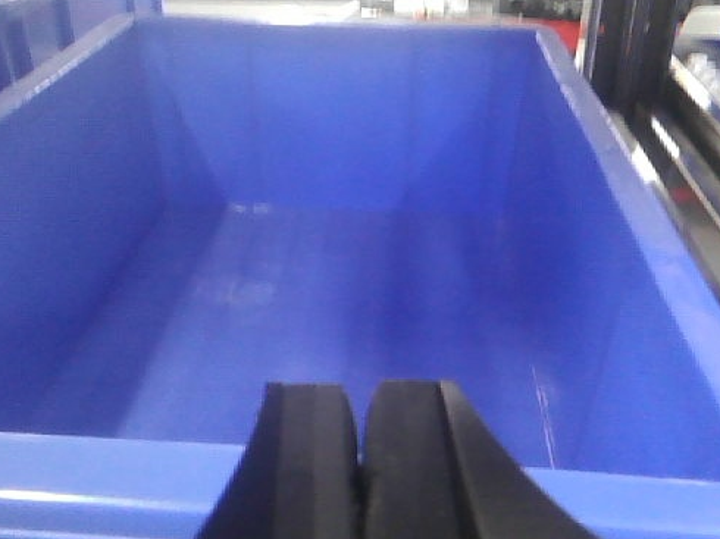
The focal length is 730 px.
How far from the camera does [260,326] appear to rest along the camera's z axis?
0.513 meters

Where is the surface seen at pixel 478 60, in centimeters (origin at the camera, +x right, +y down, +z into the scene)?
(9.4, -16.7, 57.5)

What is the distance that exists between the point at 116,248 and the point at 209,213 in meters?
0.108

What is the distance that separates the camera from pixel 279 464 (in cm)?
9.1

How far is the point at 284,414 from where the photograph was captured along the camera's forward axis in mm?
101

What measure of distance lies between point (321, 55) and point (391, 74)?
0.059 metres

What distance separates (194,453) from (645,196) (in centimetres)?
23.3

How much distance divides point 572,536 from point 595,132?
34.7cm

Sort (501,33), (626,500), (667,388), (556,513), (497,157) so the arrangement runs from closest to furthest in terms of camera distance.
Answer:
(556,513), (626,500), (667,388), (501,33), (497,157)

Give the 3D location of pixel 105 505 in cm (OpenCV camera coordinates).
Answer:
(-6.5, 6.0, 19.0)

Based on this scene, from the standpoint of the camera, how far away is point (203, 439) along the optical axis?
42.5 cm

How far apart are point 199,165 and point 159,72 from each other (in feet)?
0.284

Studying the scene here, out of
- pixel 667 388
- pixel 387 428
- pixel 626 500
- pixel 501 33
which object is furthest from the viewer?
pixel 501 33

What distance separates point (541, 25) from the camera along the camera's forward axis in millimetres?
571

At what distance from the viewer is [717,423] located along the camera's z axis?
22.0cm

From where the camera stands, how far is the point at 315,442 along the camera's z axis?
0.095m

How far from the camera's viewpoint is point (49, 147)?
1.480 ft

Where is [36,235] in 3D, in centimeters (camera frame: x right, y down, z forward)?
(-19.4, -2.1, 44.0)

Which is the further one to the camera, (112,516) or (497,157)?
(497,157)

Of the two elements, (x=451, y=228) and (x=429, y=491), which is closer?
(x=429, y=491)

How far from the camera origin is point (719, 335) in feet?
0.805

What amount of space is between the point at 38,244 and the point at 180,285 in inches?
5.02

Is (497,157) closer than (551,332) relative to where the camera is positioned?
No
